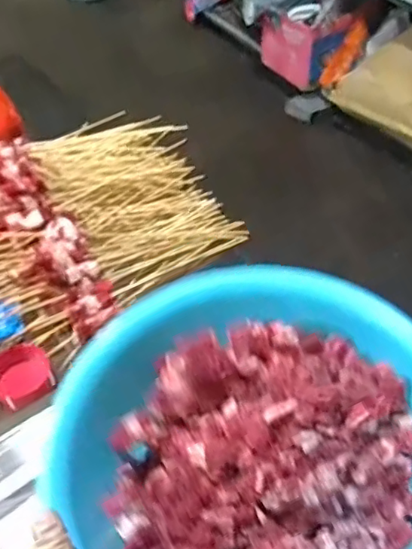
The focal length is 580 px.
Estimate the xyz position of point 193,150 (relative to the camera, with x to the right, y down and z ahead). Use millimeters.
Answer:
(-52, -539, 2647)

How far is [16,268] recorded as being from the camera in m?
0.660

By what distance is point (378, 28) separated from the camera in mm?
1793

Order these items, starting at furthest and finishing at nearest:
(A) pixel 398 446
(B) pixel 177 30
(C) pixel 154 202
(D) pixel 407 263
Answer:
(B) pixel 177 30 > (D) pixel 407 263 > (C) pixel 154 202 > (A) pixel 398 446

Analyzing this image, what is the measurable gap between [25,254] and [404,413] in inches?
17.71

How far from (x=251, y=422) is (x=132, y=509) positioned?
0.122 m

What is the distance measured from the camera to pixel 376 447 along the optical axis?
1.399 feet

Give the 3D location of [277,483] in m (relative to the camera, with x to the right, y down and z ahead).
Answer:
(0.050, 0.146, 0.392)

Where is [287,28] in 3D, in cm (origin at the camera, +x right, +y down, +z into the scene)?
(24.5, -72.3, 180.4)

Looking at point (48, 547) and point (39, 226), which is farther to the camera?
point (39, 226)

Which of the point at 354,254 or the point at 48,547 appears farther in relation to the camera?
the point at 354,254

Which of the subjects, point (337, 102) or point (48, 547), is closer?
point (48, 547)

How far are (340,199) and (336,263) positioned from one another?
0.663 ft

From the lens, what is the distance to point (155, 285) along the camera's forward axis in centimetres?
71.4

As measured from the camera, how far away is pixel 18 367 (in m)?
0.636

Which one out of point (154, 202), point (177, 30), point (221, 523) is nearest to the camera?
point (221, 523)

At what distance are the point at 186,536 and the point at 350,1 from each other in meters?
1.736

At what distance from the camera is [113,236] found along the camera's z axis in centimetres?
72.7

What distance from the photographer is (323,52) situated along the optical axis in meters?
1.770

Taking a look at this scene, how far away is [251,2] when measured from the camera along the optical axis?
5.871 feet

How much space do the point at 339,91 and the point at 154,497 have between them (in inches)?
62.72

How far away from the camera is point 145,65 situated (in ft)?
9.030

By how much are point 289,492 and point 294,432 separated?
0.151 ft
